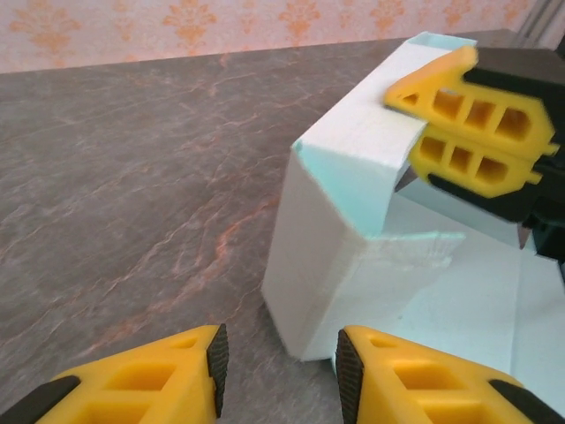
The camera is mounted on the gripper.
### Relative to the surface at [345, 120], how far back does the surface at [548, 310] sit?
0.090 metres

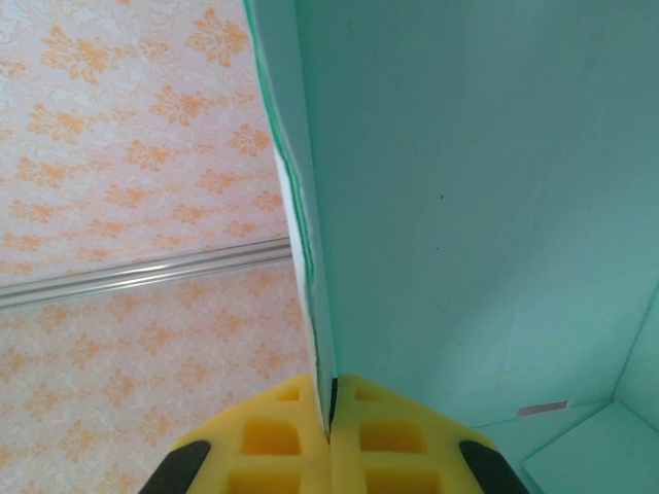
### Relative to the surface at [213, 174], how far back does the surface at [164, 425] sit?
0.101 metres

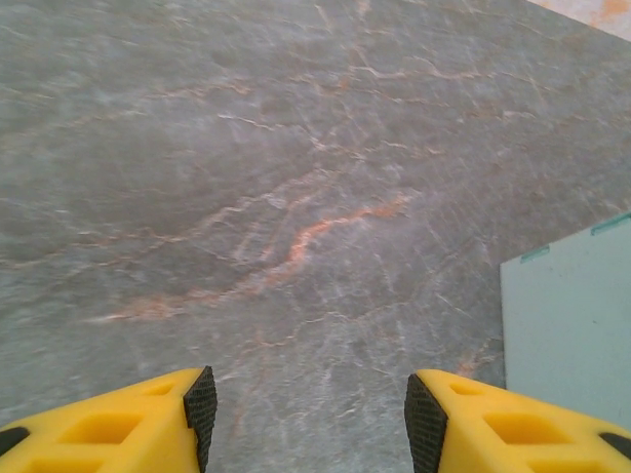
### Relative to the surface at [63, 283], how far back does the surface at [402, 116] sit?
0.113 metres

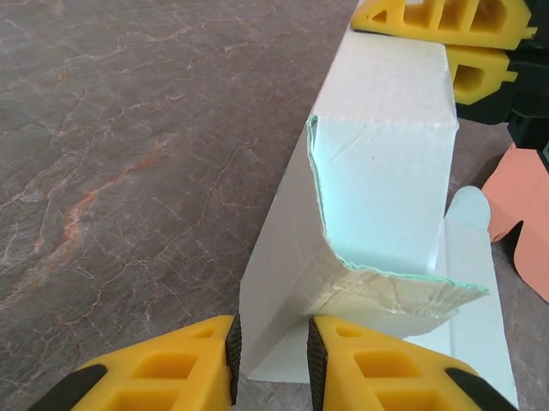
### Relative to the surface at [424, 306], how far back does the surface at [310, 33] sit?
0.308 metres

